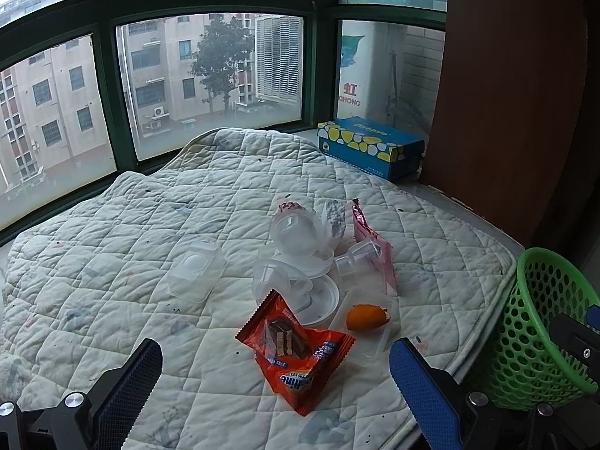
### How wide does the orange peel measure?
30 mm

### Say which is nearer to the lens: the pink wrapper @ [384, 258] or the orange-red snack wrapper @ [294, 358].
The orange-red snack wrapper

### Work out how far the orange peel @ [366, 317] is from the pink wrapper @ [384, 258].
82 mm

